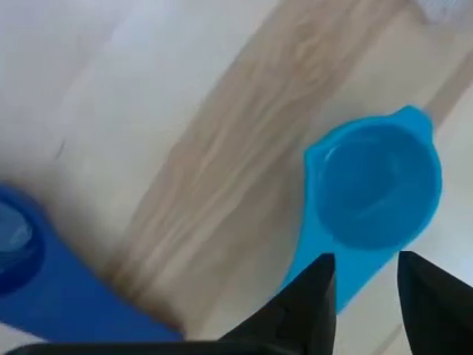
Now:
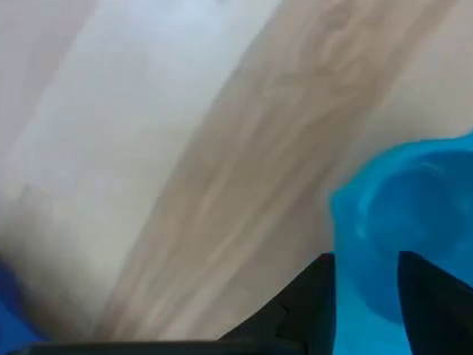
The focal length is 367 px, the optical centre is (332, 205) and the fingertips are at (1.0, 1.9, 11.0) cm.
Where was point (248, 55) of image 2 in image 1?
[242, 53]
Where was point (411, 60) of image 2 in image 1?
[356, 65]
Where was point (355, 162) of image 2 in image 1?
[316, 134]
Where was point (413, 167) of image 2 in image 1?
[360, 135]
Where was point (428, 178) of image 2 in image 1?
[367, 144]
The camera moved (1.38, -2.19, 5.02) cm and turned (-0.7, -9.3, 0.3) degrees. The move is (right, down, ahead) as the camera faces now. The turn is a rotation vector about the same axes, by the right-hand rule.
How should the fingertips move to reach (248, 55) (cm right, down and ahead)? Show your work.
Same point in image 1: (242, 53)
Lens distortion: small
Corrected for the turn = (242, 53) rotated by (0.7, 9.3, -0.3) degrees = (302, 52)
Disparity in x = 302 - 248 = 54 px
Pixels from centre = 302 - 332 = -30 px
Depth = (focal length * move right - pixels from centre * move ahead) / disparity = (367 * 1.38 - (-30) * 5.02) / 54 = (506.46 - (-150.6)) / 54 = 657.06 / 54 = 12.2 cm
Right of the camera = (x - centre x) * depth / focal length = (248 - 332) * 12.2 / 367 = -2.8 cm
Down from the camera = (y - centre y) * depth / focal length = (55 - 205) * 12.2 / 367 = -5.0 cm
From the fingertips = (right, down, depth) - fingertips = (-2.8, -5.0, 12.2) - (1.0, 1.9, 11.0) = (-3.8, -6.9, 1.2) cm
Is that point where the fingertips would close? no
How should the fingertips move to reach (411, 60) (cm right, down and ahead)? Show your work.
Same point in image 1: (356, 65)
Lens distortion: small
Corrected for the turn = (356, 65) rotated by (0.7, 9.3, -0.3) degrees = (416, 56)
Disparity in x = 416 - 411 = 5 px, too small to triangulate
Depth by eye ~ 12.7 cm
Right of the camera = (x - centre x) * depth / focal length = (411 - 332) * 12.7 / 367 = 2.7 cm
Down from the camera = (y - centre y) * depth / focal length = (60 - 205) * 12.7 / 367 = -5.0 cm
From the fingertips = (right, down, depth) - fingertips = (2.7, -5.0, 12.7) - (1.0, 1.9, 11.0) = (1.7, -6.9, 1.7) cm
Is that point where the fingertips would close? no
